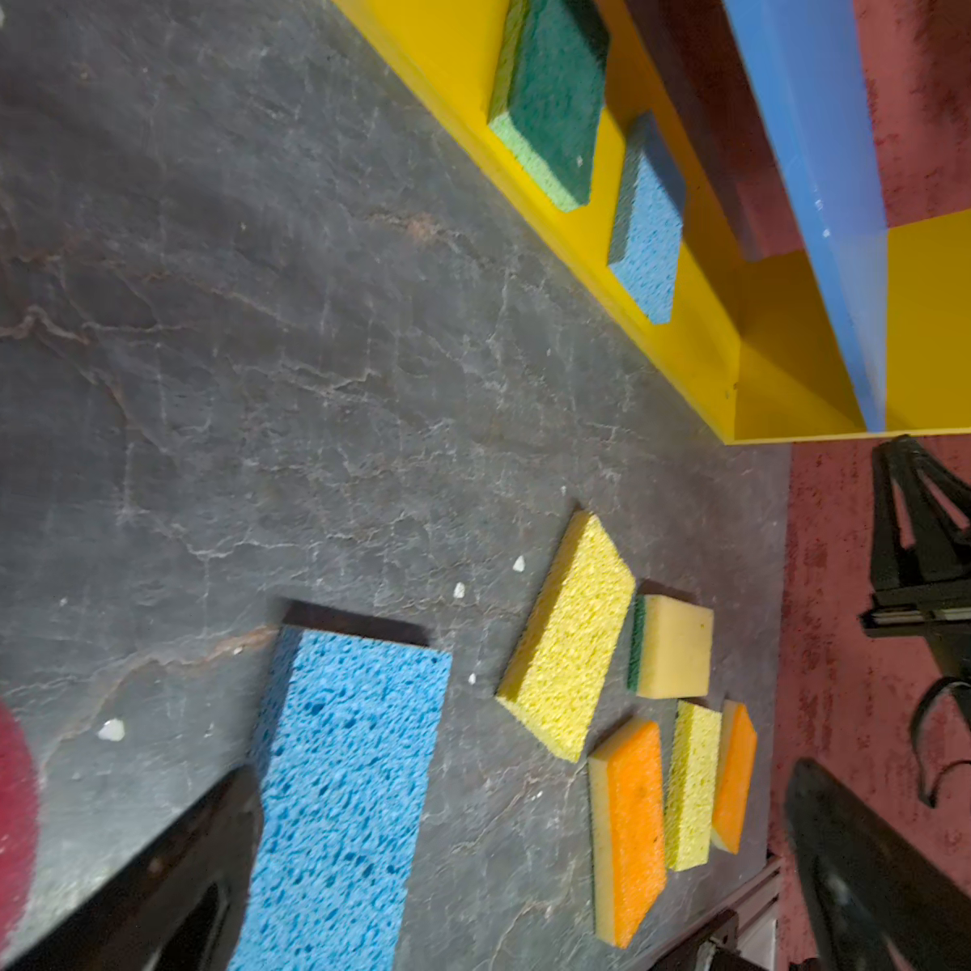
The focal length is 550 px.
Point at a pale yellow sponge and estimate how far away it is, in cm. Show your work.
Location: (558, 665)
Opposite edges: (535, 735), (602, 526)
Size in pixels = sqrt((602 - 535)**2 + (735 - 526)**2) = 219 px
Real size ~ 12.2 cm
Depth = focal length * real size / size in pixels = 550 * 12.2 / 219 = 30.6 cm
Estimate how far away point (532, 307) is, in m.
0.32
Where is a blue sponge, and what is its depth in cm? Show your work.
Location: (650, 207)
Opposite edges: (637, 305), (660, 135)
Size in pixels = sqrt((660 - 637)**2 + (305 - 135)**2) = 172 px
Real size ~ 12.3 cm
Depth = focal length * real size / size in pixels = 550 * 12.3 / 172 = 39.3 cm
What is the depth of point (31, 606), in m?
0.14
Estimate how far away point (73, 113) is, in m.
0.15
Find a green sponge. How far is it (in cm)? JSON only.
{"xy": [548, 95], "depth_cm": 28.1}
